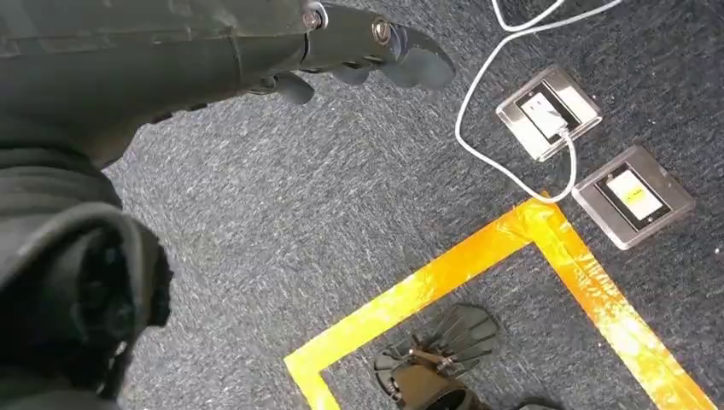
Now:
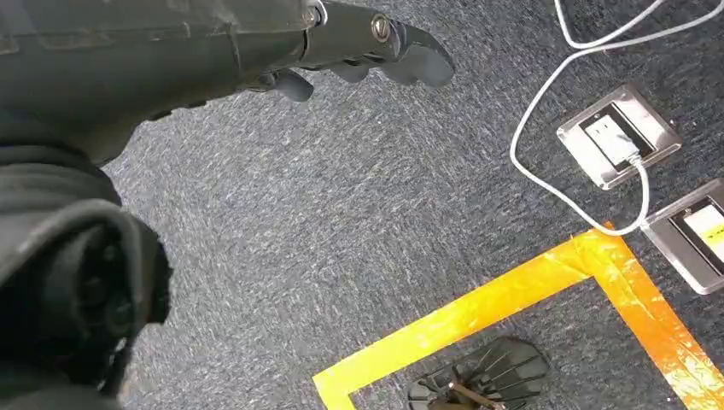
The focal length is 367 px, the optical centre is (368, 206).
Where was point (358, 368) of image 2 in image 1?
[326, 346]
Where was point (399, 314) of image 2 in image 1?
[362, 292]
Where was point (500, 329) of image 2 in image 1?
[455, 297]
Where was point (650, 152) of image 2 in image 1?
[577, 125]
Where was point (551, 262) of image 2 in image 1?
[496, 231]
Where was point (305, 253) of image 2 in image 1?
[269, 240]
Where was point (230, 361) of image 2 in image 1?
[202, 352]
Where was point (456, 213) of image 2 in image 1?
[409, 191]
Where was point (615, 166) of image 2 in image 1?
[548, 139]
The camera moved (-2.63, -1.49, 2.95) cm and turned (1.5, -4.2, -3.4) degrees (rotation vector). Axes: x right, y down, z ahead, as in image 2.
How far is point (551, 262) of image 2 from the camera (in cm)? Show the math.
Match in image 1: (496, 231)
Lens distortion: small
Without the rotation = (496, 231) rotated by (-1.5, 4.2, 3.4) degrees = (525, 250)
Shift in x = 525 - 551 = -26 px
Pixels from centre = 525 - 368 = 157 px
Depth = (focal length * move right - pixels from centre * move ahead) / shift = (367 * (-2.63) - 157 * 2.95) / (-26) = (-965.21 - 463.15) / (-26) = -1428.36 / (-26) = 54.9 cm
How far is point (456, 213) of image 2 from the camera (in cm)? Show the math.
Match in image 1: (409, 191)
Lens distortion: small
Without the rotation = (409, 191) rotated by (-1.5, 4.2, 3.4) degrees = (437, 204)
Shift in x = 437 - 456 = -19 px
Pixels from centre = 437 - 368 = 69 px
Depth = (focal length * move right - pixels from centre * move ahead) / shift = (367 * (-2.63) - 69 * 2.95) / (-19) = (-965.21 - 203.55) / (-19) = -1168.76 / (-19) = 61.5 cm
